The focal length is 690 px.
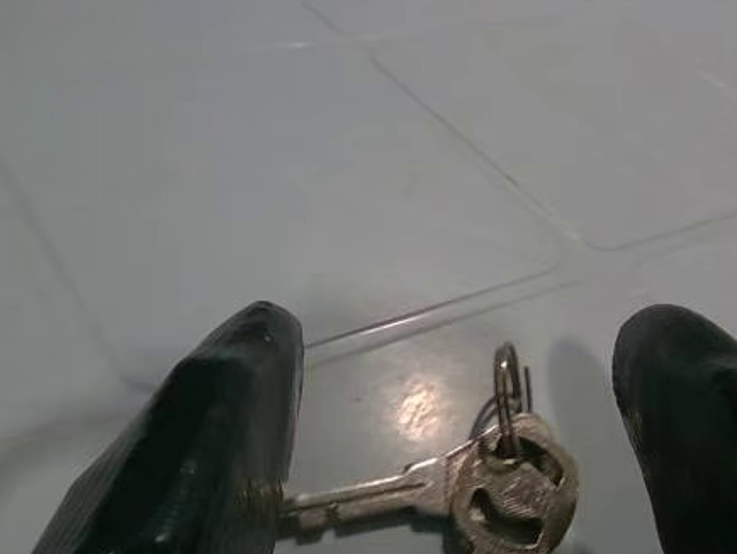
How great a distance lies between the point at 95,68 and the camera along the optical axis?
20.6cm

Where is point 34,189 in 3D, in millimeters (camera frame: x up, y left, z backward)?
(21, 79, -168)

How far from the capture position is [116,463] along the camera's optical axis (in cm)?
6.6

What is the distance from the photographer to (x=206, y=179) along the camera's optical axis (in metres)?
0.175

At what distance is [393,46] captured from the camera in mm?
233

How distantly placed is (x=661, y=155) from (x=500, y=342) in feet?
0.318

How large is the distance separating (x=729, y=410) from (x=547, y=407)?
0.219 ft

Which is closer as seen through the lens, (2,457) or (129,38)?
(2,457)

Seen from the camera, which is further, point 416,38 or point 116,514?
point 416,38

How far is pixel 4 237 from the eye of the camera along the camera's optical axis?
157 mm

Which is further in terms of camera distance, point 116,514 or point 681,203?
point 681,203

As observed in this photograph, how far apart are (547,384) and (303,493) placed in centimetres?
5.5

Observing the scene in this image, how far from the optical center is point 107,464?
0.067 m

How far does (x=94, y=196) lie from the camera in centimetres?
16.8

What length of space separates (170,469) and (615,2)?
0.279 meters

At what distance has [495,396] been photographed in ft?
0.448

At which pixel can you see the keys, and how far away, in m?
[486,490], 0.114 m

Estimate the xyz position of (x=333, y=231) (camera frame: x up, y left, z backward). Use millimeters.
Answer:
(11, 8, -166)
